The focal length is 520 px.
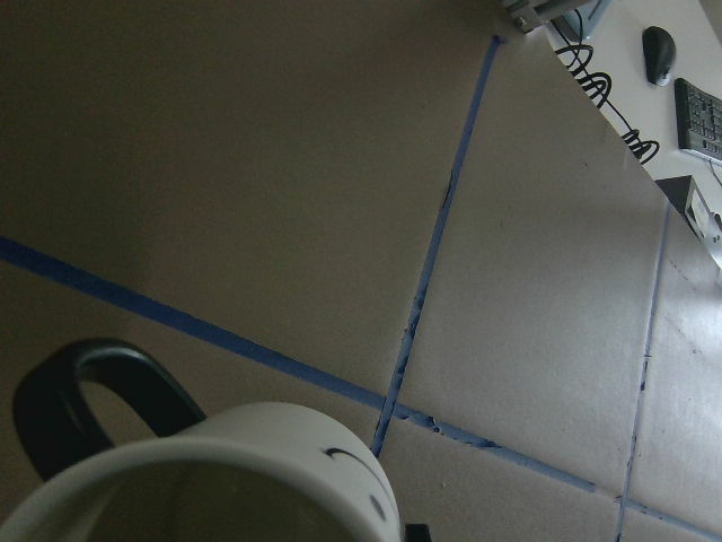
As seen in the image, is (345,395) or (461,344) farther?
(461,344)

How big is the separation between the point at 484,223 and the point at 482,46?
156 millimetres

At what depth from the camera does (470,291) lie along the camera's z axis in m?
0.44

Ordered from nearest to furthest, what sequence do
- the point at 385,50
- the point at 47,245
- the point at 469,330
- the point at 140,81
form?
the point at 47,245 → the point at 140,81 → the point at 385,50 → the point at 469,330

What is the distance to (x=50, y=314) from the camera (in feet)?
0.81

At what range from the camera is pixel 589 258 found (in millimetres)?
565

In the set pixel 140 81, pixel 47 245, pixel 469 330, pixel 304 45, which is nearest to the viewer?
pixel 47 245

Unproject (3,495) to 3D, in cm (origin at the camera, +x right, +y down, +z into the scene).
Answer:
(-15.9, 9.9, 23.2)

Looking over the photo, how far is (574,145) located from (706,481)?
534 mm

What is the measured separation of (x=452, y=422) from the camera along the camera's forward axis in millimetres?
420

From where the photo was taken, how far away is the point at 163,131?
28.4 cm

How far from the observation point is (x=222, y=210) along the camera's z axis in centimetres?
30.2

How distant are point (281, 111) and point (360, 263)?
0.11 m

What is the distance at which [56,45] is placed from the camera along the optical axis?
25.5 centimetres

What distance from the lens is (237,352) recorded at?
30.6 cm

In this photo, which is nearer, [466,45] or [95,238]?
[95,238]

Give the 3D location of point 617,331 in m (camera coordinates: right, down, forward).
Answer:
(0.292, 0.065, 0.599)

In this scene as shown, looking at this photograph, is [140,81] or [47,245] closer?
[47,245]

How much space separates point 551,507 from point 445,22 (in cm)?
44.7

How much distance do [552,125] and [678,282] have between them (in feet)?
1.15

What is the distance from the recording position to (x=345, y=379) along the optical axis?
35.7 centimetres

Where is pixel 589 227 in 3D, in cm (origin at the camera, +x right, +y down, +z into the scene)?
(24.7, -5.0, 56.9)

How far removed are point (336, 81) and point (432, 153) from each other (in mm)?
99
